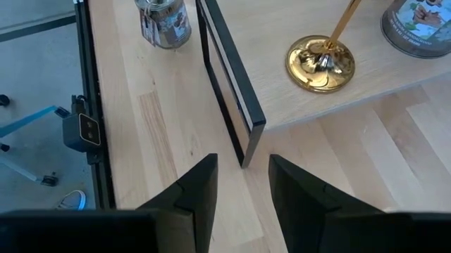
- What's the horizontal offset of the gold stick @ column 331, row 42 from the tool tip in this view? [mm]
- right 88 millimeters
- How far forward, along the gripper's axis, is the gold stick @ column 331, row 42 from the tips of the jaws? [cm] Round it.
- 13 centimeters
